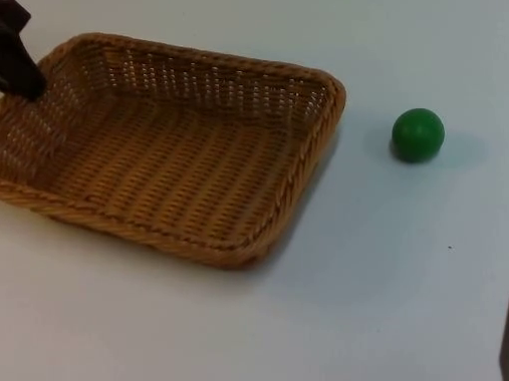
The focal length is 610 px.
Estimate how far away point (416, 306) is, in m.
0.429
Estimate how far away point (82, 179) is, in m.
0.548
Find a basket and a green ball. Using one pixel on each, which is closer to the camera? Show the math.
Basket: pixel (177, 150), depth: about 56.1 cm
Green ball: pixel (418, 129), depth: about 49.6 cm
Compare the depths: 49.6 < 56.1
Answer: green ball
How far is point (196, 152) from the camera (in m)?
0.556
